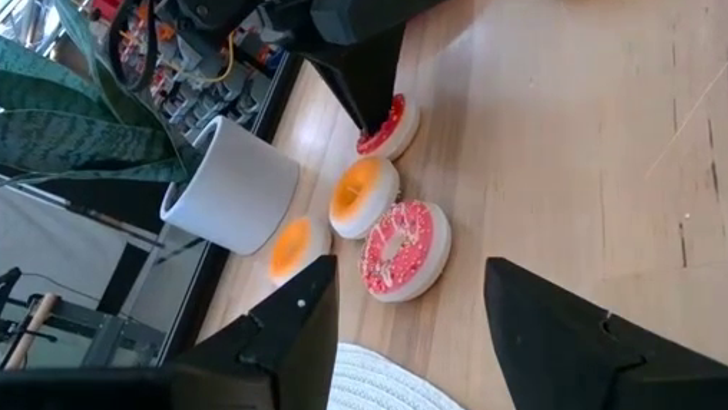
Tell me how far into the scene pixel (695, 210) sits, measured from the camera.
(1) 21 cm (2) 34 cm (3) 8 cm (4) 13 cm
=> 4
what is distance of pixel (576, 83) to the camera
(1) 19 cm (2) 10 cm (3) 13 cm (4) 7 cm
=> 1
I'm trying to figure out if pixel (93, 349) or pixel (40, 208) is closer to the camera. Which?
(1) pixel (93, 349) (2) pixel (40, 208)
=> 1
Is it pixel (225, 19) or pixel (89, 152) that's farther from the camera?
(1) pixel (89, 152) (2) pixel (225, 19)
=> 1
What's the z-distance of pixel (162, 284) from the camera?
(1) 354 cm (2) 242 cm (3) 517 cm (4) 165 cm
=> 1
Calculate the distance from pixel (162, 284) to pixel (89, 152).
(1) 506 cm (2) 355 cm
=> 2
